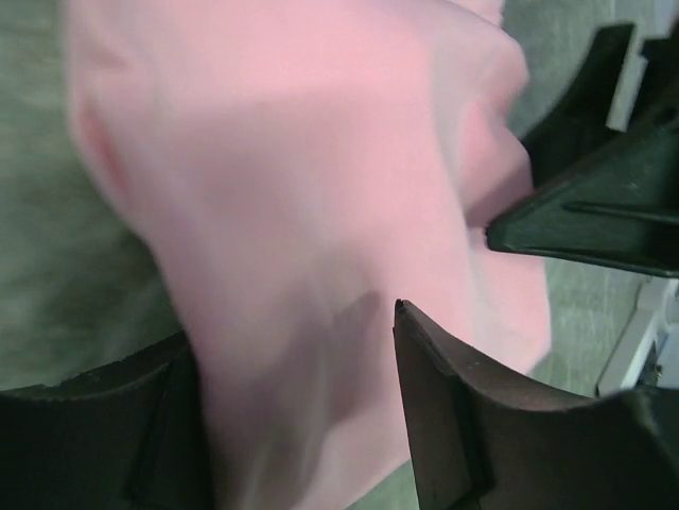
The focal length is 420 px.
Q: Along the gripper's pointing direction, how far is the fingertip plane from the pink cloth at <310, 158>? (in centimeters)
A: It's 3.9 cm.
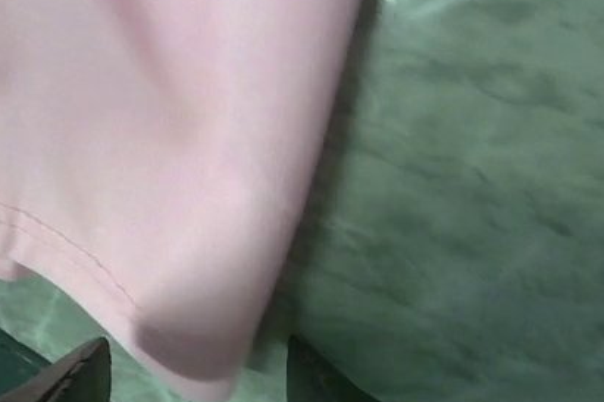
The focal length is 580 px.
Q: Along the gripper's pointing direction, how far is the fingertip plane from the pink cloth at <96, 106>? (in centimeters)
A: It's 3.3 cm.
